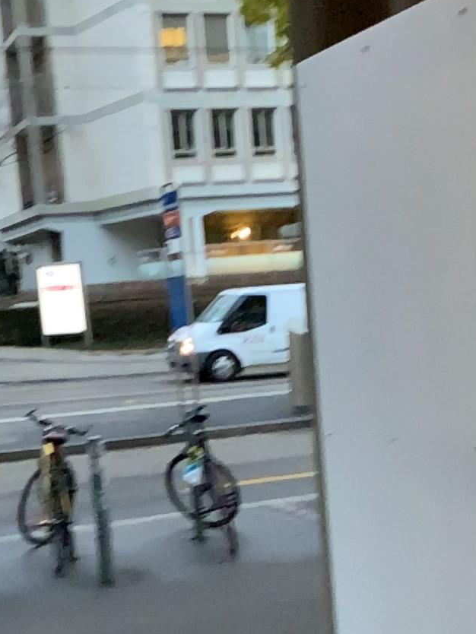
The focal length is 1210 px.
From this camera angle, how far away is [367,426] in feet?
10.8

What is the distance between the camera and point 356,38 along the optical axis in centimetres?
327

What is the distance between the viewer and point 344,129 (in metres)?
3.28

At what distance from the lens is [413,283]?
3.02 meters
